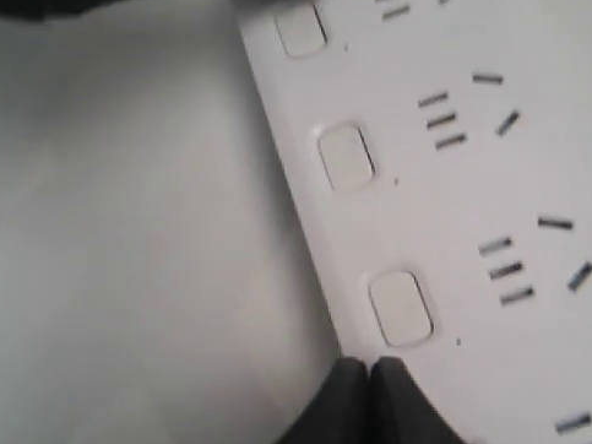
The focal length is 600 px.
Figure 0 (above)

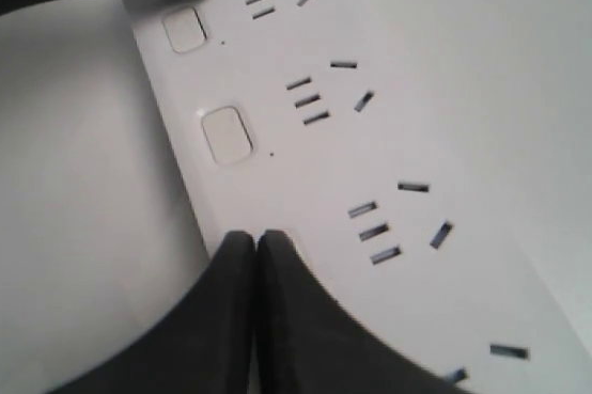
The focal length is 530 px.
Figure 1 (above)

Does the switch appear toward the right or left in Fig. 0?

right

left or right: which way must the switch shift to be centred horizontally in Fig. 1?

right

